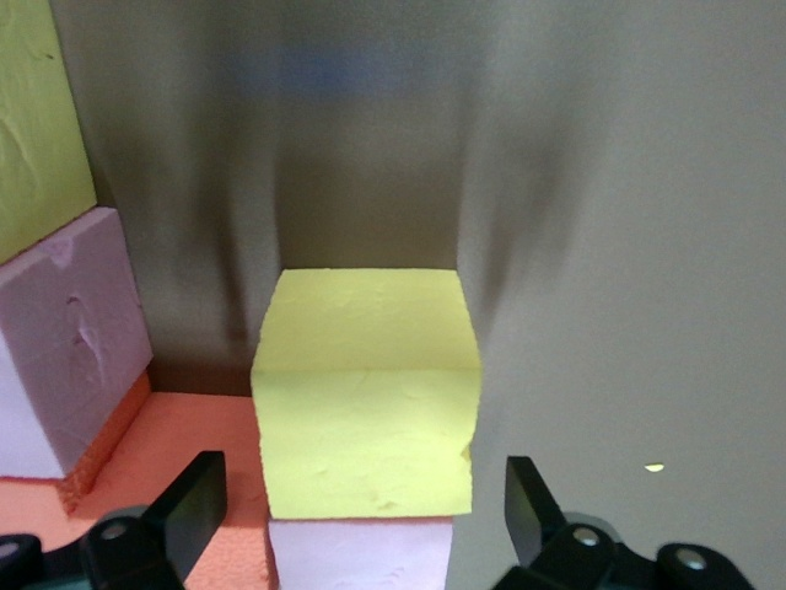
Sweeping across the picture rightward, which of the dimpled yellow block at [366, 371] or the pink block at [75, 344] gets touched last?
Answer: the dimpled yellow block
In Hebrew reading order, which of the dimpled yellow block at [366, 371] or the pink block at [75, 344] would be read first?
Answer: the dimpled yellow block
